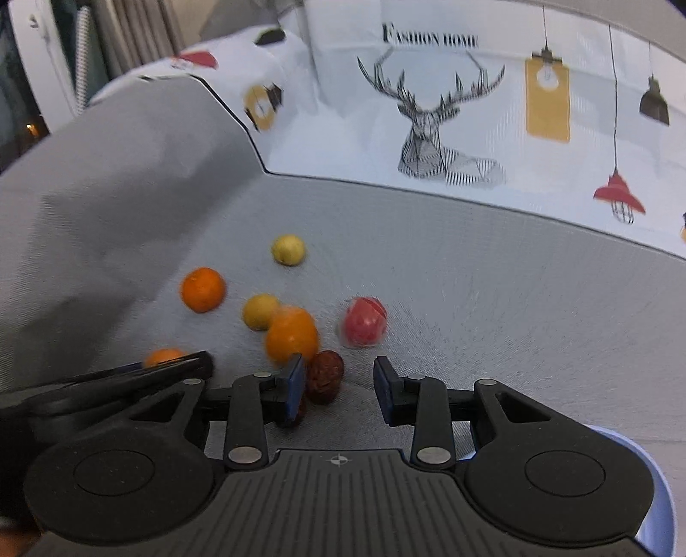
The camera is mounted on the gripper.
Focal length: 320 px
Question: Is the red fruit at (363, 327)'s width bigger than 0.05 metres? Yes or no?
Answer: no

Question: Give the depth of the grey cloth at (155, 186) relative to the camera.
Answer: 23.2 centimetres

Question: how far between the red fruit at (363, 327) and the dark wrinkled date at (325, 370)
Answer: 3.5 centimetres

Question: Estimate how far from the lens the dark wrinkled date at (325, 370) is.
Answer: 18.6 centimetres

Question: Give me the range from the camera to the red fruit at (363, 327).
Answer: 19.6 centimetres

